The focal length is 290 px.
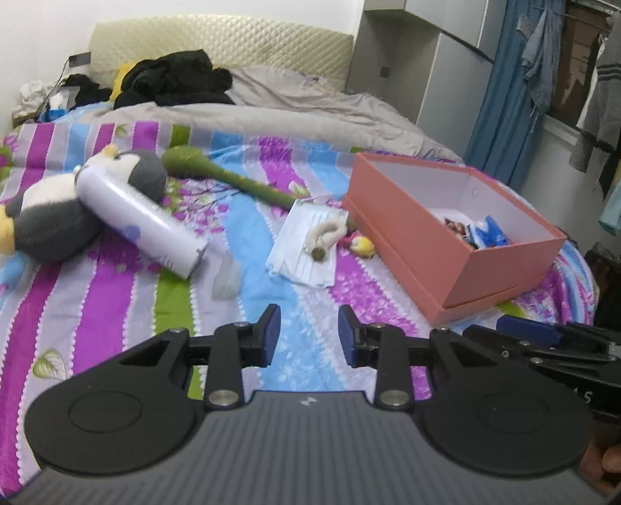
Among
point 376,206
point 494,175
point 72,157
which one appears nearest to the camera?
point 376,206

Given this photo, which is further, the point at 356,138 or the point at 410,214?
the point at 356,138

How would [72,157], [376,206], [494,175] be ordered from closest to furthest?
[376,206] → [72,157] → [494,175]

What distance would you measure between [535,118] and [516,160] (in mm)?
457

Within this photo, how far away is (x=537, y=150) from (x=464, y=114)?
0.72 m

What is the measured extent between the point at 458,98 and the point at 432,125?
359mm

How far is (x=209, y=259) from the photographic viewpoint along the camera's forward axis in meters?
0.38

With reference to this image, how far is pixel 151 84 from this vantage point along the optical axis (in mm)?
791

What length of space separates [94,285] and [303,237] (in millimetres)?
316

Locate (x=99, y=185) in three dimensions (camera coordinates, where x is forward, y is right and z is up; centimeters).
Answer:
(29.7, -27.2, 7.5)

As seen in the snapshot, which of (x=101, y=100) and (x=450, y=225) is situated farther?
(x=101, y=100)

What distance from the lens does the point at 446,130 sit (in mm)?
2054

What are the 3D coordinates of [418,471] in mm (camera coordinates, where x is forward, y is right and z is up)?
(37, 19, -40)

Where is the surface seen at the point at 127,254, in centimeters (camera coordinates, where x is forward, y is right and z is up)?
(35.9, -26.2, -1.5)

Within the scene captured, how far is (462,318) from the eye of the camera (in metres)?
0.35

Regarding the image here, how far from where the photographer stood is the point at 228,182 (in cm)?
53.6

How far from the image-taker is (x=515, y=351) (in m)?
0.12

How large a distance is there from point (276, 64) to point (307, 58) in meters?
0.23

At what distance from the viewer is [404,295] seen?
1.254 ft

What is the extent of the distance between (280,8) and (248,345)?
2.16m

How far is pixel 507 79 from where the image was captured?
173.6 centimetres

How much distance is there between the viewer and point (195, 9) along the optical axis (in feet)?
4.24
